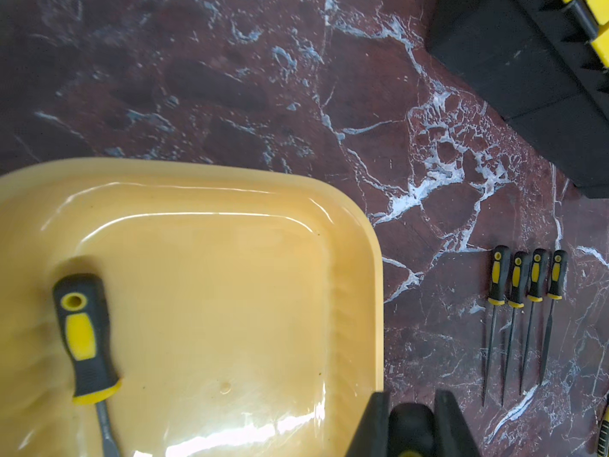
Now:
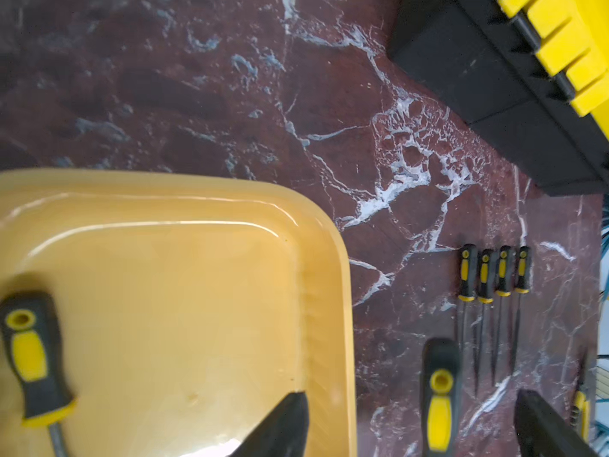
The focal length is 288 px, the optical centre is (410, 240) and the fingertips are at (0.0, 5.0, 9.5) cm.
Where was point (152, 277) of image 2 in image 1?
[193, 265]
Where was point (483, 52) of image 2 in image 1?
[530, 42]
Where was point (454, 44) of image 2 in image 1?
[498, 34]
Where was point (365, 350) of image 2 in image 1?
[391, 349]
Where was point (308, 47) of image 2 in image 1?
[346, 39]
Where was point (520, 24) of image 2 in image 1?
[576, 10]
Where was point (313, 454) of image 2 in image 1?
[335, 447]
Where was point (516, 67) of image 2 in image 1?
[566, 58]
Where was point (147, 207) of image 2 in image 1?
[190, 198]
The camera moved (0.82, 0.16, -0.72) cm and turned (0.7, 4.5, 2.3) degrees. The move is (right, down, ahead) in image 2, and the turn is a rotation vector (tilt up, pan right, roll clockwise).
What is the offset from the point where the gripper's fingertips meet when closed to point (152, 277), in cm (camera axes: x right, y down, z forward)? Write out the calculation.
Same point in image 1: (193, 265)
Lens distortion: small
Corrected for the turn = (193, 265) rotated by (-0.7, -4.5, -2.3) degrees = (156, 280)
Disparity in x = 156 - 152 = 4 px, too small to triangulate
Depth ~ 16.9 cm
Right of the camera ~ -15.2 cm
Down from the camera ~ 2.0 cm
From the fingertips = (right, down, depth) - fingertips = (-15.2, 2.0, 16.9) - (0.0, 5.0, 9.5) = (-15.2, -3.0, 7.4) cm
Between the fingers? no
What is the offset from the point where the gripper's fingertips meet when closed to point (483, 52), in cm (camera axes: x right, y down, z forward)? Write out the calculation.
Same point in image 1: (530, 42)
Lens distortion: small
Corrected for the turn = (530, 42) rotated by (-0.7, -4.5, -2.3) degrees = (496, 48)
Disparity in x = 496 - 483 = 13 px
Pixels from centre = 496 - 410 = 86 px
Depth = (focal length * move right - pixels from centre * move ahead) / disparity = (288 * 0.82 - 86 * (-0.72)) / 13 = (236.16 - (-61.92)) / 13 = 298.08 / 13 = 22.9 cm
Right of the camera ~ 5.8 cm
Down from the camera ~ -14.0 cm
From the fingertips = (right, down, depth) - fingertips = (5.8, -14.0, 22.9) - (0.0, 5.0, 9.5) = (5.8, -19.0, 13.4) cm
Between the fingers? no
